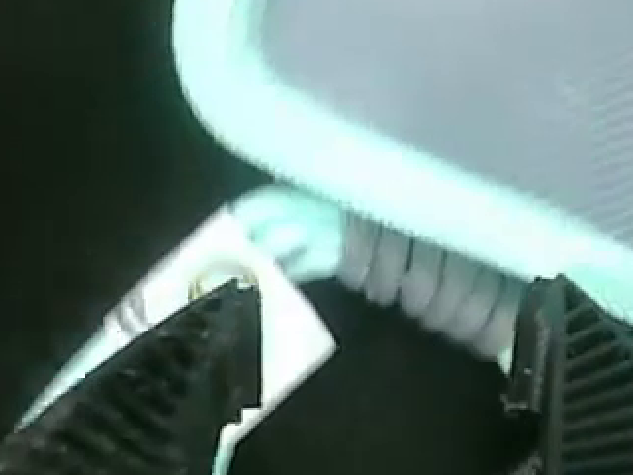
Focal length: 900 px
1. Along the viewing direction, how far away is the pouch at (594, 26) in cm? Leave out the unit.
15.6
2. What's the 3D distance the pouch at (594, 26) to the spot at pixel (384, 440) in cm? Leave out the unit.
8.5
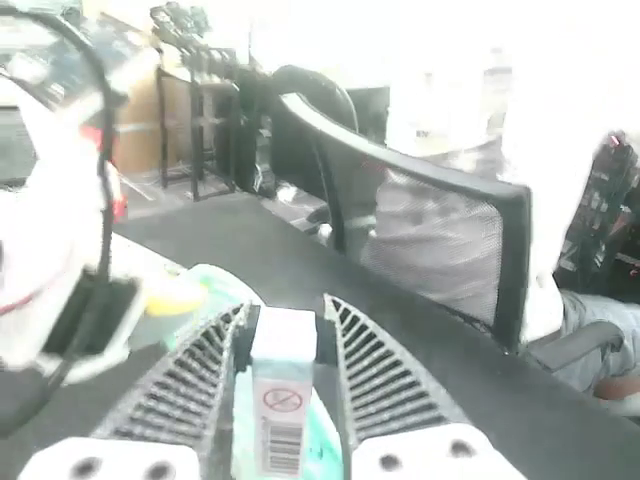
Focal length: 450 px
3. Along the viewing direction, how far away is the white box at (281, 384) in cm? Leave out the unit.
12.6
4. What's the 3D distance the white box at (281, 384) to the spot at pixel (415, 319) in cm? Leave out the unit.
44.2
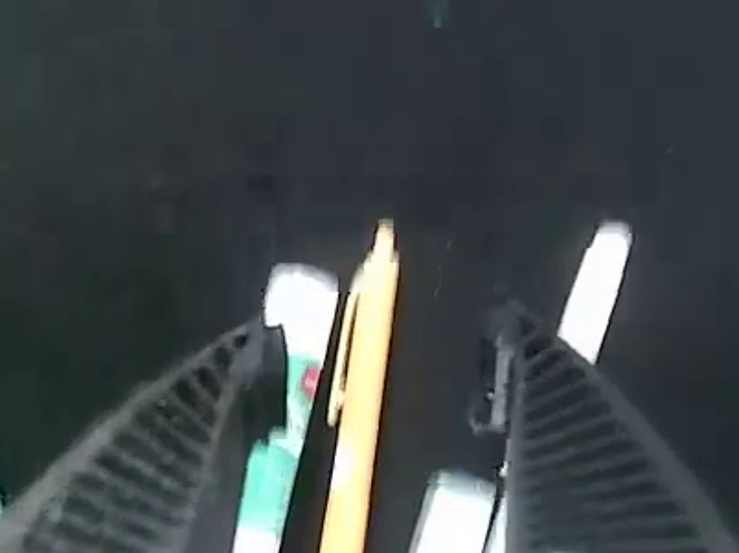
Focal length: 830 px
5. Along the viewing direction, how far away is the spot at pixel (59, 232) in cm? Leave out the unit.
24.9
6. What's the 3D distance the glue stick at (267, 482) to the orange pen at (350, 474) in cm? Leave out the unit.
2.3
